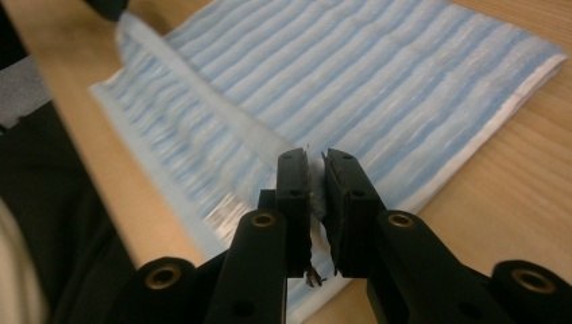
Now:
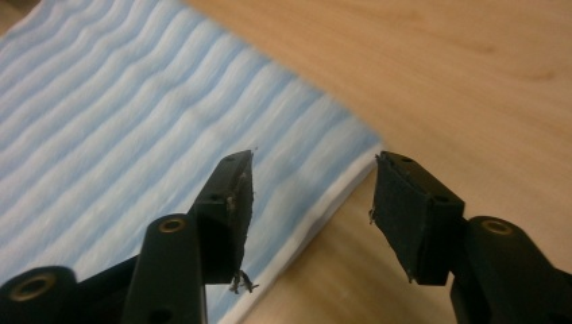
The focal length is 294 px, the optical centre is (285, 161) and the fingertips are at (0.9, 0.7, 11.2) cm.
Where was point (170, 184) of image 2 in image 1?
[380, 82]
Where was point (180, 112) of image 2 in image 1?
[376, 39]
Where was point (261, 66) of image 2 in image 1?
[442, 8]
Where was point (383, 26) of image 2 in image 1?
out of view
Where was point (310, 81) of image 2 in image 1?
[492, 14]
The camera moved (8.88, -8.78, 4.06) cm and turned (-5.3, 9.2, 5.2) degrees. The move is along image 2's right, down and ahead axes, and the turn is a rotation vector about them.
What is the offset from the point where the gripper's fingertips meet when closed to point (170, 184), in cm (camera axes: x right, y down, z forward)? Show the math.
Same point in image 1: (380, 82)
Lens distortion: small
With the camera's turn undone = (380, 82) rotated by (5.3, -9.2, -5.2) degrees = (324, 49)
Parallax in x = 324 − 170 = 154 px
Pixels from centre = 324 − 285 = 39 px
Depth = (focal length × move right − pixels from centre × move ahead) / parallax = (294 × 8.88 − 39 × 4.06) / 154 = (2610.72 − 158.34) / 154 = 2452.38 / 154 = 15.9 cm
Right of the camera = (x − centre x) × depth / focal length = (170 − 285) × 15.9 / 294 = -6.2 cm
Down from the camera = (y − centre y) × depth / focal length = (184 − 161) × 15.9 / 294 = 1.2 cm
Offset = (right, down, depth) − fingertips = (-6.2, 1.2, 15.9) − (0.9, 0.7, 11.2) = (-7.1, 0.5, 4.7) cm
If I closed now, would that point be between the fingertips? no
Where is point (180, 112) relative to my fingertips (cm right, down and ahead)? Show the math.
Same point in image 1: (376, 39)
Lens distortion: small
With the camera's turn undone = (376, 39) rotated by (5.3, -9.2, -5.2) degrees = (317, 5)
Parallax in x = 317 − 180 = 137 px
Pixels from centre = 317 − 285 = 32 px
Depth = (focal length × move right − pixels from centre × move ahead) / parallax = (294 × 8.88 − 32 × 4.06) / 137 = (2610.72 − 129.92) / 137 = 2480.8 / 137 = 18.1 cm
Right of the camera = (x − centre x) × depth / focal length = (180 − 285) × 18.1 / 294 = -6.5 cm
Down from the camera = (y − centre y) × depth / focal length = (112 − 161) × 18.1 / 294 = -3.0 cm
Offset = (right, down, depth) − fingertips = (-6.5, -3.0, 18.1) − (0.9, 0.7, 11.2) = (-7.4, -3.7, 6.9) cm
If I closed now, would that point be between the fingertips? no
